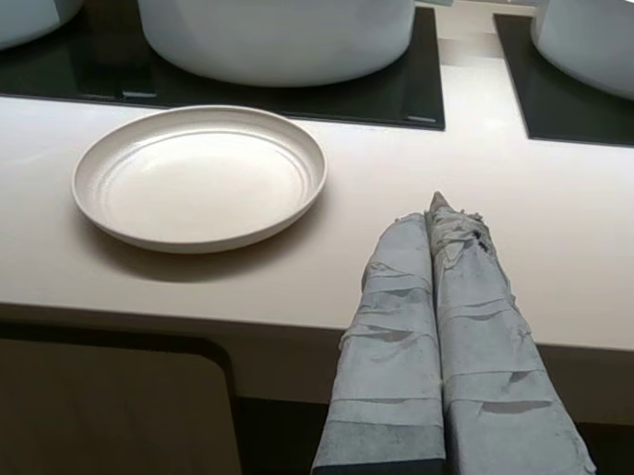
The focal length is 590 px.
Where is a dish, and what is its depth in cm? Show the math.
Pixel: (200, 178)
Edges: (73, 196), (325, 164)
Apparent size = √((325 − 73)² + (196 − 164)²) = 254 px
Real size ≈ 19.3 cm
Distance = focal length × real size ÷ apparent size = 590 × 19.3 ÷ 254 = 44.8 cm
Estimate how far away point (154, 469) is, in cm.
48.3
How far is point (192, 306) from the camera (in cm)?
39.4
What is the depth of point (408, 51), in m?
0.71
